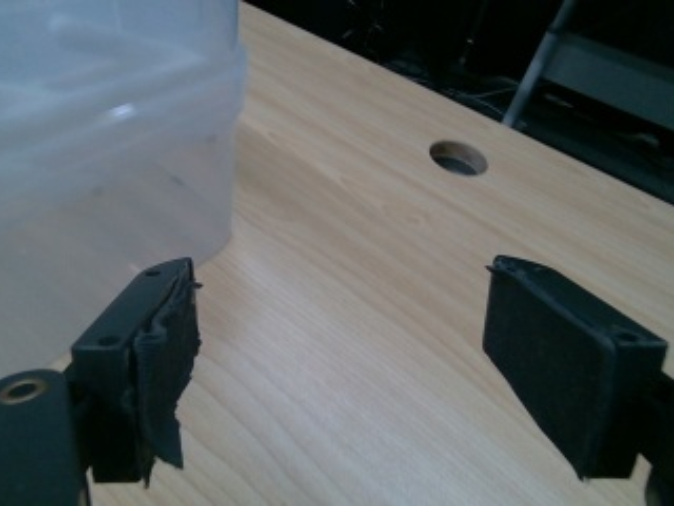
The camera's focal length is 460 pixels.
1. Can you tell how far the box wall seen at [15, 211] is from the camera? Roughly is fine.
15 cm.
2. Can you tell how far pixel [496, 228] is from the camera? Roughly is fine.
33 cm.
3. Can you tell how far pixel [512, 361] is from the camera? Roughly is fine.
9 cm.
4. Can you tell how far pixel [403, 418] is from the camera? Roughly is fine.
22 cm.
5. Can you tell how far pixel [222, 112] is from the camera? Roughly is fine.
21 cm.
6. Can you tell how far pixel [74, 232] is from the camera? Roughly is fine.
18 cm.
